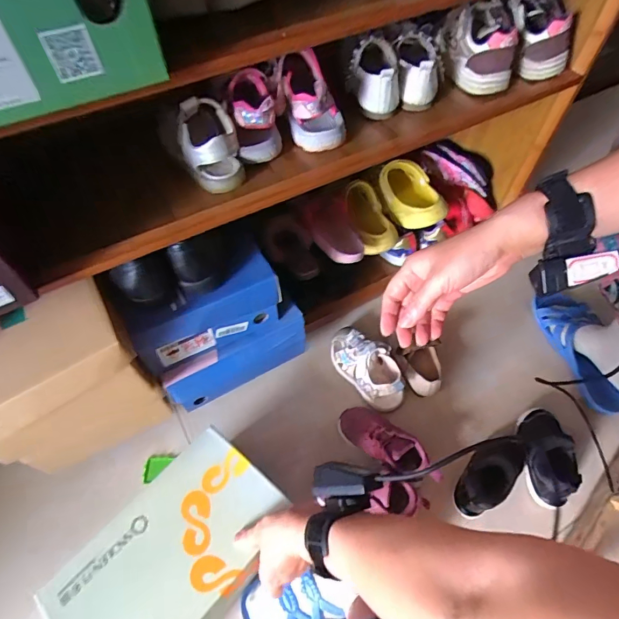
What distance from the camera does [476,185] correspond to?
0.88 meters

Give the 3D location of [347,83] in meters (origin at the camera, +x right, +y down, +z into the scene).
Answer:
(0.056, -0.331, 0.618)

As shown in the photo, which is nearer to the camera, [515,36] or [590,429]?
[515,36]

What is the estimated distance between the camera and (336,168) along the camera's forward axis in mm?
536

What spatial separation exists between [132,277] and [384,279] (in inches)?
21.04

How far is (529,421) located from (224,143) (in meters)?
0.64

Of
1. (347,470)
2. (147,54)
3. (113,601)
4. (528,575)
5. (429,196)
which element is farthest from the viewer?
(429,196)

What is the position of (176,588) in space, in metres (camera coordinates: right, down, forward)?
(-0.164, 0.344, 0.480)

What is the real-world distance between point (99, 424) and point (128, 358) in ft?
0.53

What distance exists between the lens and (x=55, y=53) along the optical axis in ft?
0.94

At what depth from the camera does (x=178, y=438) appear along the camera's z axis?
68.2 cm

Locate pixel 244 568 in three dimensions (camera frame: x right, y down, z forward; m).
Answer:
(-0.080, 0.318, 0.481)

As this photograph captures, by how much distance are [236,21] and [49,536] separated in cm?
84.7

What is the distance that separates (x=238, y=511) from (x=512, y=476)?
417mm

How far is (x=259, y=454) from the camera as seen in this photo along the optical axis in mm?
689

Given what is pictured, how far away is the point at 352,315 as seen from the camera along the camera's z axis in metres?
0.86

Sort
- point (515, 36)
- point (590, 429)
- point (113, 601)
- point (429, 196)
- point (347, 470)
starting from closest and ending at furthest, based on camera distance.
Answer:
1. point (347, 470)
2. point (113, 601)
3. point (515, 36)
4. point (590, 429)
5. point (429, 196)

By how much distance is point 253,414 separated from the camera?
2.375 feet

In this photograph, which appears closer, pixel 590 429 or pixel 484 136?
pixel 590 429

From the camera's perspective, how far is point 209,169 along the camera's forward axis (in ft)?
1.66

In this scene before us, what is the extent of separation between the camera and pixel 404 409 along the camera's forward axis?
0.73 meters

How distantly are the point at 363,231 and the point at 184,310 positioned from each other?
0.41 m

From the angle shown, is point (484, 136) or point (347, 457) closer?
point (347, 457)
